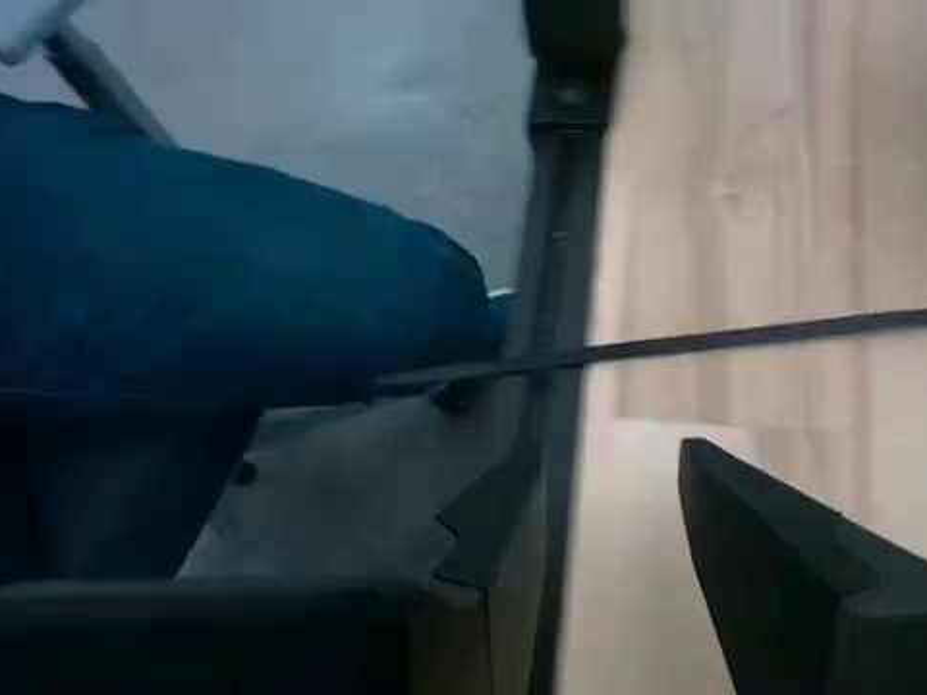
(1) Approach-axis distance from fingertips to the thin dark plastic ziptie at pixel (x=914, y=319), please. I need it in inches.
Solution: 1.6 in.
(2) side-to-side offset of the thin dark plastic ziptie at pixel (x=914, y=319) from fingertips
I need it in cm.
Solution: Right 7.2 cm.
